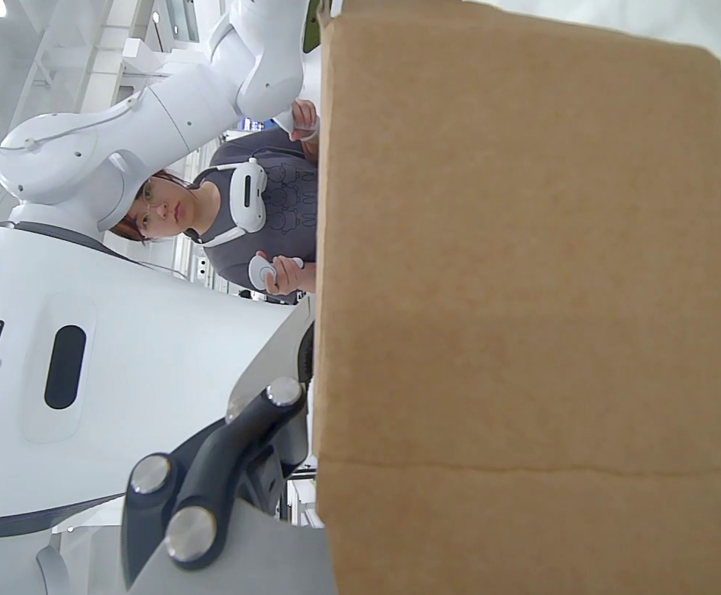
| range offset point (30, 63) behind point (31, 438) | 3344 mm |
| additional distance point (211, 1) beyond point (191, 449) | 4725 mm |
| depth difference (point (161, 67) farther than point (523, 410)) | 4738 mm |
